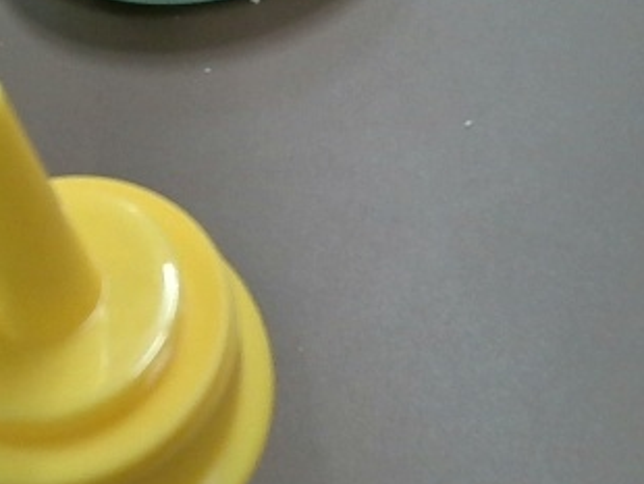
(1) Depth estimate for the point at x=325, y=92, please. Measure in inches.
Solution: approximately 12.3 in
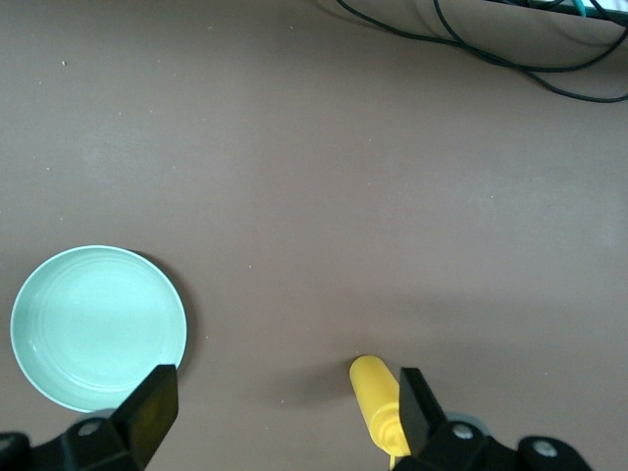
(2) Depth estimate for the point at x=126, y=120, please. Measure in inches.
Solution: approximately 17.8 in
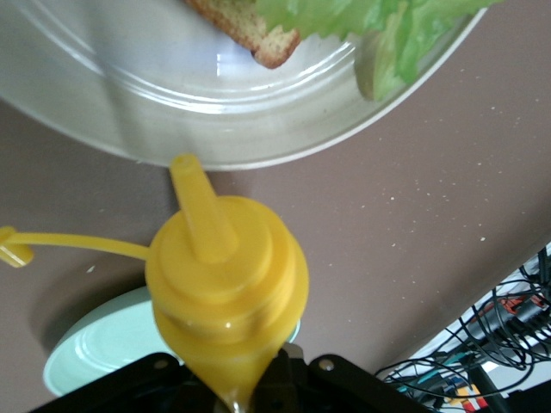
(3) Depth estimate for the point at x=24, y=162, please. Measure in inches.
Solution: approximately 5.9 in
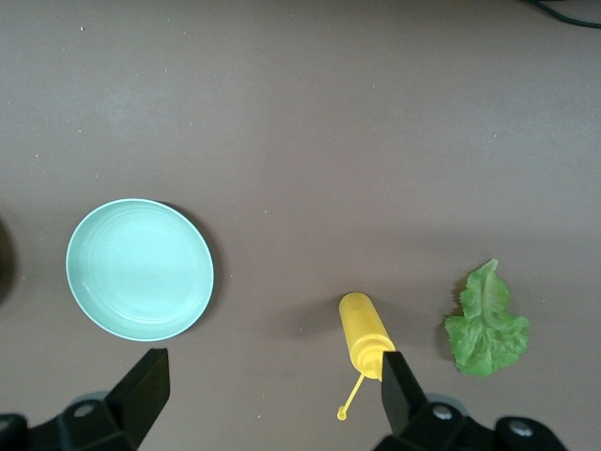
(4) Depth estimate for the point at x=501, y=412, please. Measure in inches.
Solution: approximately 21.5 in
